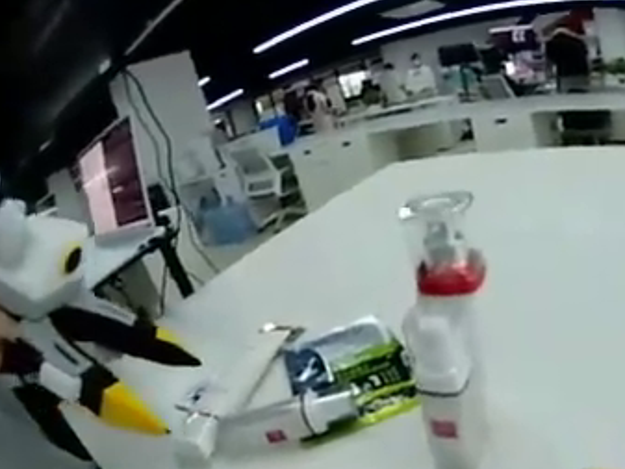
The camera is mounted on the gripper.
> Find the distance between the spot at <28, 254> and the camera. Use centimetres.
About 22.3 cm.
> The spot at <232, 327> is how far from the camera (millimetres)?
About 532 mm.
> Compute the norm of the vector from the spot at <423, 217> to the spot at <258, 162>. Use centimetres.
About 356.2 cm.
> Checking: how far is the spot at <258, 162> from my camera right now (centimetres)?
About 365.4 cm.
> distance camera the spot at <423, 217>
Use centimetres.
About 20.6 cm.
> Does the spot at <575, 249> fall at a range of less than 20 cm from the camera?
No.
